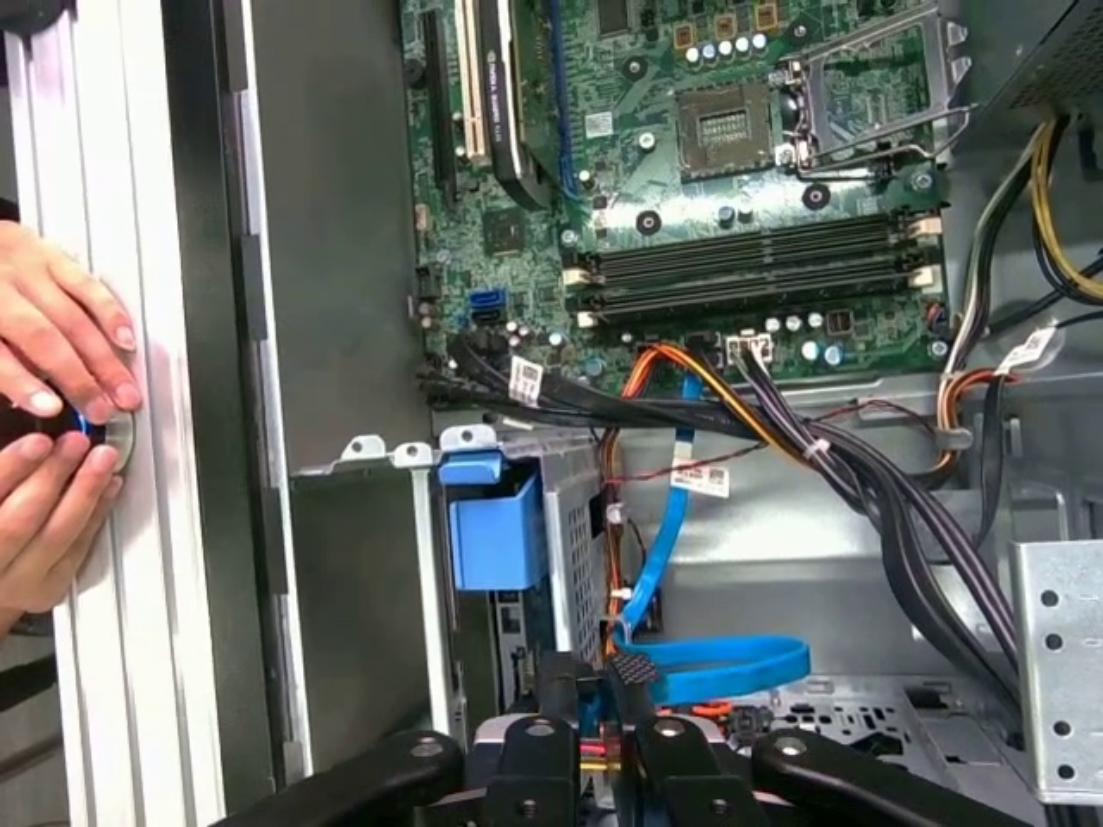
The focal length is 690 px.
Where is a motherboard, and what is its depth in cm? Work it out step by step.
Position in the image: (645, 171)
Edges: (415, 196), (945, 189)
Size in pixels = sqrt((945 - 415)^2 + (196 - 189)^2) = 530 px
Real size: about 25.0 cm
Depth = focal length * real size / size in pixels = 690 * 25.0 / 530 = 32.5 cm
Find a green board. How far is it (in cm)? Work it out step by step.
Position in the image: (479, 242)
Edges: (413, 199), (941, 184)
Size in pixels = sqrt((941 - 413)^2 + (199 - 184)^2) = 528 px
Real size: about 24.7 cm
Depth = focal length * real size / size in pixels = 690 * 24.7 / 528 = 32.3 cm
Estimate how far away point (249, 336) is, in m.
0.20
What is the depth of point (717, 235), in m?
0.32
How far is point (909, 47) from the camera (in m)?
0.29
